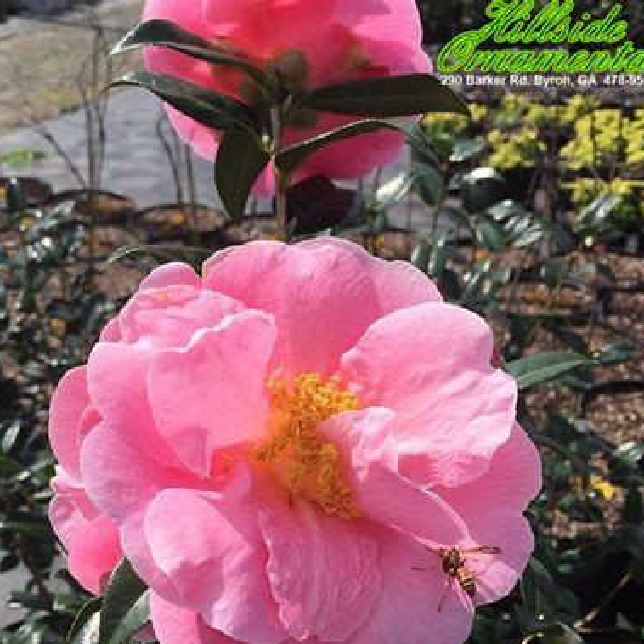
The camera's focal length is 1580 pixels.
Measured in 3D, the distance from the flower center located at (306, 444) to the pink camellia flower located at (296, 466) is 6 millimetres.
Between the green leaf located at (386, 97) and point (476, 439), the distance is 120 millimetres.
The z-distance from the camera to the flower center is 370 millimetres.
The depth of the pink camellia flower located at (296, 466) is 370 millimetres.
